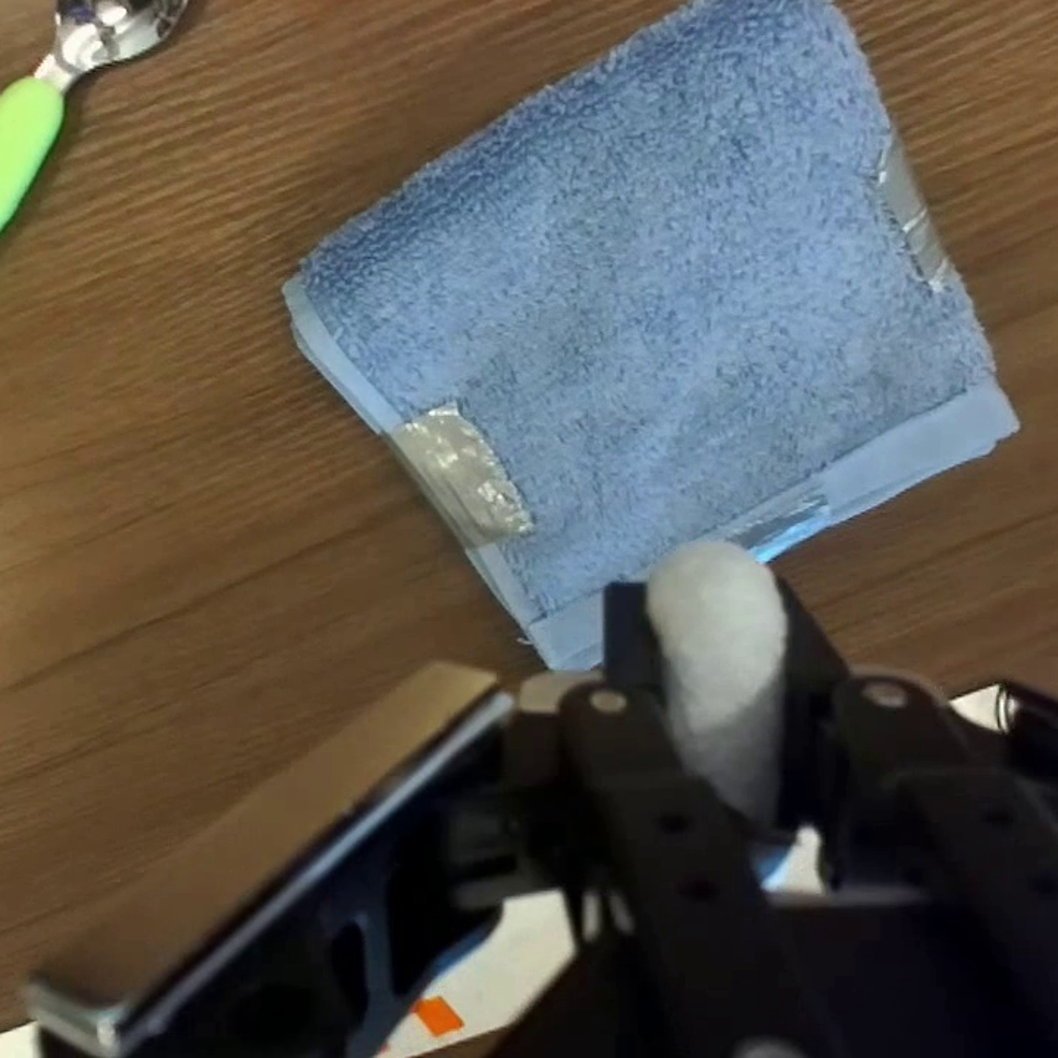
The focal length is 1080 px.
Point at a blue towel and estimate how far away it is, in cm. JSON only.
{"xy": [641, 321], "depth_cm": 31.2}
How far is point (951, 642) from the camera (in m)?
0.41
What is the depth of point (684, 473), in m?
0.34
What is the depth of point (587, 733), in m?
0.12
